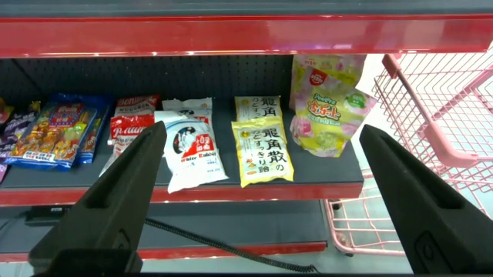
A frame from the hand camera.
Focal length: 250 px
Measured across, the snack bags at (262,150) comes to 12.1 centimetres.
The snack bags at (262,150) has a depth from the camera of 61.7 centimetres.
